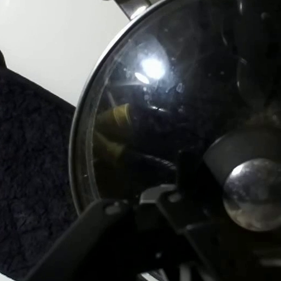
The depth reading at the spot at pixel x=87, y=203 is 217 millimeters.
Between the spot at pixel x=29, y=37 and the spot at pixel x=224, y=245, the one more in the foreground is the spot at pixel x=224, y=245.
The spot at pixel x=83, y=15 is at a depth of 326 millimeters.
